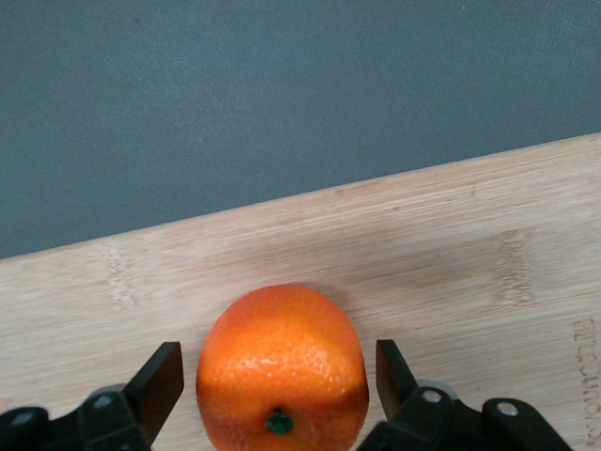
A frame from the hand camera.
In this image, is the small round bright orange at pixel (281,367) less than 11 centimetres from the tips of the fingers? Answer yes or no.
Yes

